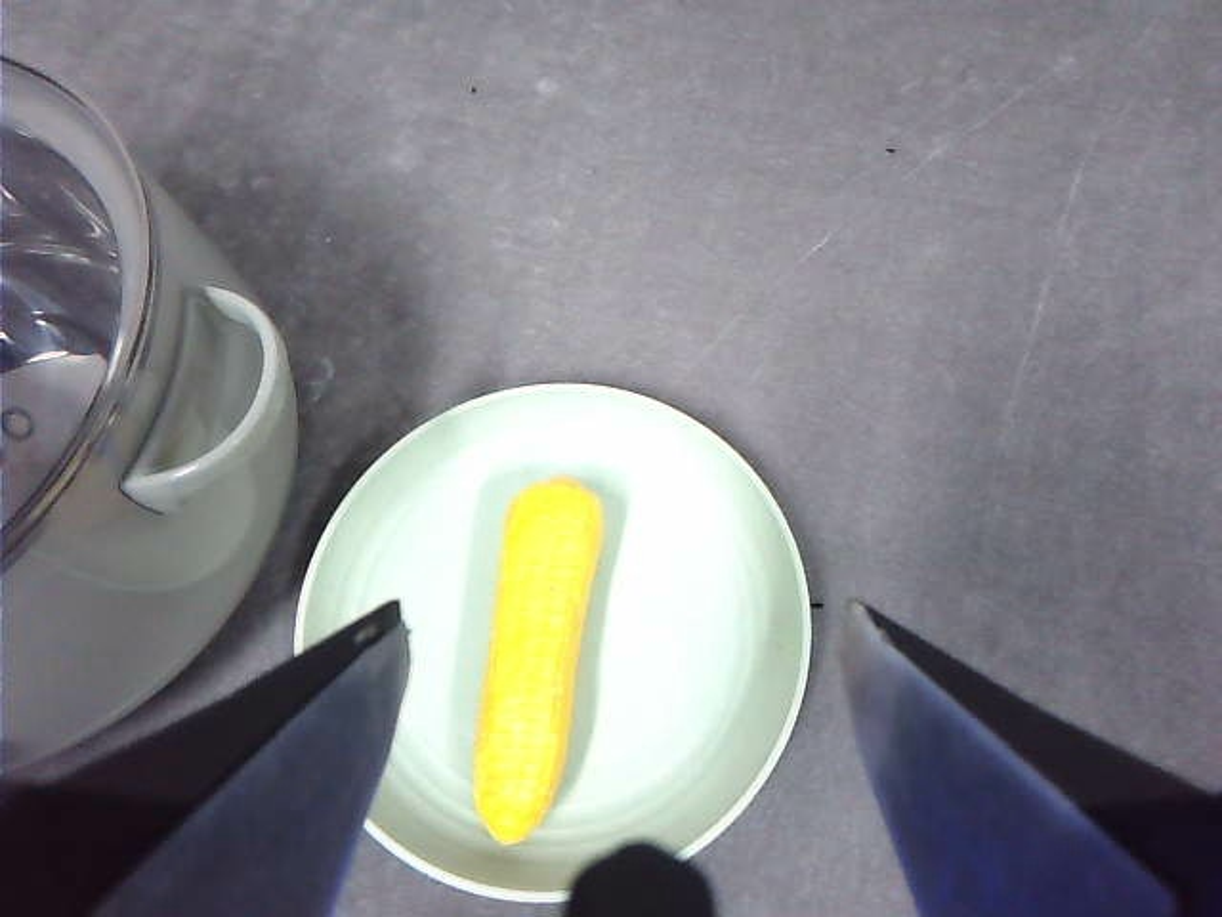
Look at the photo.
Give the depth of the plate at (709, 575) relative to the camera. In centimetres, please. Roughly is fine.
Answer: about 36 cm
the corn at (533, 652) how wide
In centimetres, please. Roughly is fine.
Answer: about 3 cm
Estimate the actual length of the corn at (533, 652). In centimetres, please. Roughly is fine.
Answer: about 14 cm
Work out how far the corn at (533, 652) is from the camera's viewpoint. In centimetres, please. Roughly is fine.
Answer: about 32 cm
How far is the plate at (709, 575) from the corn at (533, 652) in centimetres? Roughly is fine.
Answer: about 9 cm
